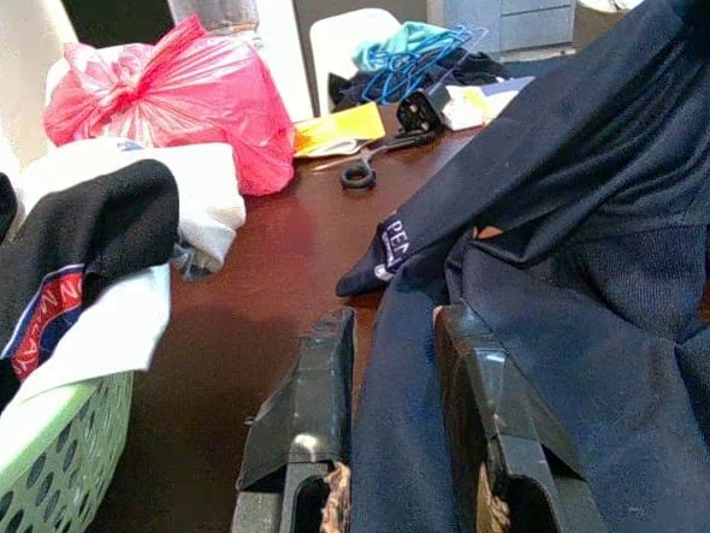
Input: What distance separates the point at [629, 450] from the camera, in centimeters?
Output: Approximately 16.3 centimeters
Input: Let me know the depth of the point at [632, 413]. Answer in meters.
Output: Approximately 0.175 meters
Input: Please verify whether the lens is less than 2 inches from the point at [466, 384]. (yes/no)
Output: No
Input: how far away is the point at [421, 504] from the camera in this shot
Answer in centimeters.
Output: Approximately 16.0 centimeters
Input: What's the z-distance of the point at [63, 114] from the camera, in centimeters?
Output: Approximately 40.1 centimeters
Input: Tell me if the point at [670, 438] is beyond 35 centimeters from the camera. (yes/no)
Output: No
